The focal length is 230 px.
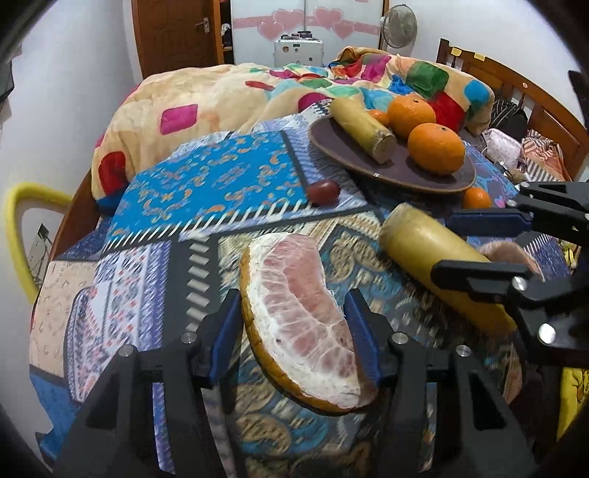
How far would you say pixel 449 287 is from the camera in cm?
9.3

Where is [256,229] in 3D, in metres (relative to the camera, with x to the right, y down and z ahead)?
(-0.028, -0.006, 0.161)

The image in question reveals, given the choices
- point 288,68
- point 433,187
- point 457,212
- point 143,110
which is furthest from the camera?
point 288,68

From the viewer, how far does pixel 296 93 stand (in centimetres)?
39.5

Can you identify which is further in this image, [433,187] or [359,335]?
[433,187]

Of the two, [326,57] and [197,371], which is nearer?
[197,371]

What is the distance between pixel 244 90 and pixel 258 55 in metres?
1.54

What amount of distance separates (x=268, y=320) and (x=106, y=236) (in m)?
0.19

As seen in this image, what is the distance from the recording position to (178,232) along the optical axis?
6.34 inches

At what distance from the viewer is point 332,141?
229 mm

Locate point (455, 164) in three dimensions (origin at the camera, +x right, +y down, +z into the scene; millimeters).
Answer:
(155, -70, 171)

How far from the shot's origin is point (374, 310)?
11.9 cm

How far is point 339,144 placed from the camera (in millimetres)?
229

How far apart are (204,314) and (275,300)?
0.05 m

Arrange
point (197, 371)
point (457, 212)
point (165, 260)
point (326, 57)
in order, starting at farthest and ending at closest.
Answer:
point (326, 57), point (165, 260), point (457, 212), point (197, 371)

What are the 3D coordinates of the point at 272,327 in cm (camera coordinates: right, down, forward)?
(-1.0, 3.9, 9.3)

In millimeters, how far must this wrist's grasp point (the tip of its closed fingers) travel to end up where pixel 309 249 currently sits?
29

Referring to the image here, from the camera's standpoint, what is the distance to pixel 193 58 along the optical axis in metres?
1.63

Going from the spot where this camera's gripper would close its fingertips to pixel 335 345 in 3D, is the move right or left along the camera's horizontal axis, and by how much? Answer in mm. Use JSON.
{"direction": "right", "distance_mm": 18}

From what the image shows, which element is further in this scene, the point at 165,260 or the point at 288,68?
the point at 288,68

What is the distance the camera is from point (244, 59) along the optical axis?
4.686ft

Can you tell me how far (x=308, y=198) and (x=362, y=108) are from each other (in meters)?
0.14

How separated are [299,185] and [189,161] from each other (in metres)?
0.13

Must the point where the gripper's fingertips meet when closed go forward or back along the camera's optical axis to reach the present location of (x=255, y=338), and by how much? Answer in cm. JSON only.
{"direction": "back", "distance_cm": 3.8}

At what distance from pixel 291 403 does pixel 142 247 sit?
154 mm

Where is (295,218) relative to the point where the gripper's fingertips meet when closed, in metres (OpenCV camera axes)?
(0.000, -0.048, 0.037)

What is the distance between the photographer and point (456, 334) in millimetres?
101
